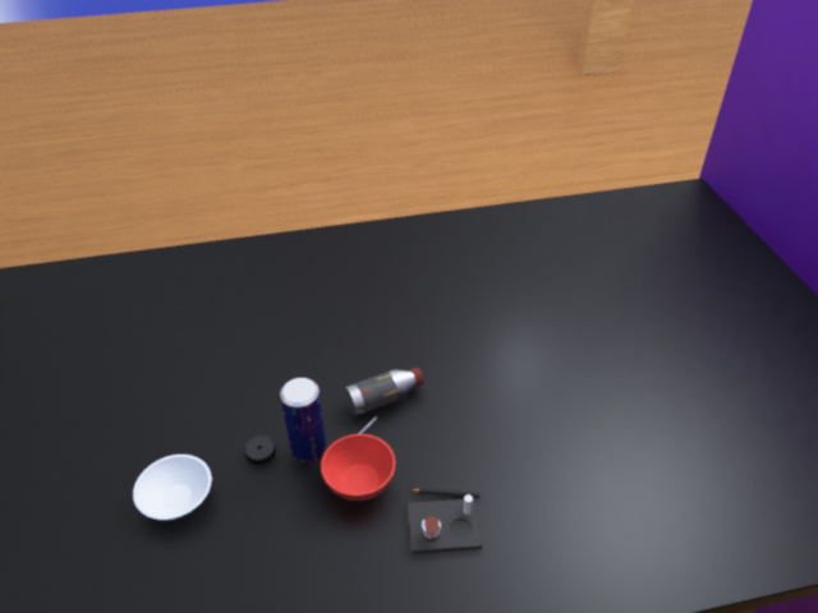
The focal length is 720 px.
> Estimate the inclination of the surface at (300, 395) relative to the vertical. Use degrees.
89 deg.
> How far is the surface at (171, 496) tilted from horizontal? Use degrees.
1 deg.
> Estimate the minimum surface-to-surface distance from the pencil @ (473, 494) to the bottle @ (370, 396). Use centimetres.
15.1 centimeters.
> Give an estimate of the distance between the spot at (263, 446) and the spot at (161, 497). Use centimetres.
15.7 centimeters.
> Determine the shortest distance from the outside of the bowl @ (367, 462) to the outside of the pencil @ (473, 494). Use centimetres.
3.4 centimeters.
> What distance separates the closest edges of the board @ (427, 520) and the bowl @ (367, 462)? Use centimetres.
3.7 centimeters.
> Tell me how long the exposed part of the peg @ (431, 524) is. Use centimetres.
2.2 centimeters.
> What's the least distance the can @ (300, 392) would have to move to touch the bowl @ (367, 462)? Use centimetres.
2.0 centimeters.
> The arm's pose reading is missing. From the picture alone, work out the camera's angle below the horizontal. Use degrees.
42 deg.
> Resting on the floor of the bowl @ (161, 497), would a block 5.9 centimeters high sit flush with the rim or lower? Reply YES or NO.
NO.
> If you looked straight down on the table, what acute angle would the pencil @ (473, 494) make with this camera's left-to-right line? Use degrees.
5 deg.
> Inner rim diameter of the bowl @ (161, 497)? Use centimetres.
9.8 centimeters.
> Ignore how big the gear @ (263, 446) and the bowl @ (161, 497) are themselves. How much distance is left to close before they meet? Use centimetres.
5.8 centimeters.
